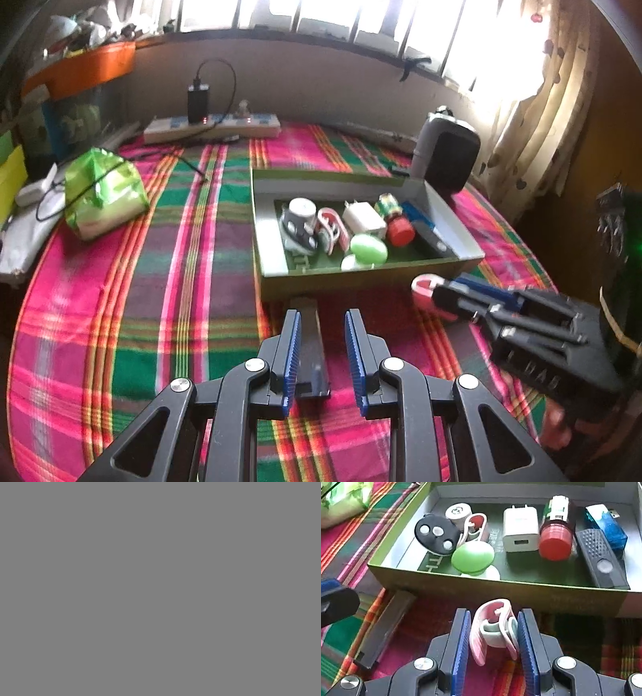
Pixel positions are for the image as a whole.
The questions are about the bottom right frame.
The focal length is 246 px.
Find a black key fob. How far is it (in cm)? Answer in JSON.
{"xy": [435, 531], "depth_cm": 22.0}
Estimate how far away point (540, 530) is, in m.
0.209
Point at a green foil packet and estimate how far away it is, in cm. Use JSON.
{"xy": [346, 497], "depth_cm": 30.3}
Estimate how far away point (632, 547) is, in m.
0.203
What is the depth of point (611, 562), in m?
0.169
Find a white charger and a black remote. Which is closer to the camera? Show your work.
White charger: pixel (519, 529), depth: about 21.2 cm
Black remote: pixel (603, 558), depth: about 17.2 cm
Depths: 17.2 < 21.2
Closer: black remote
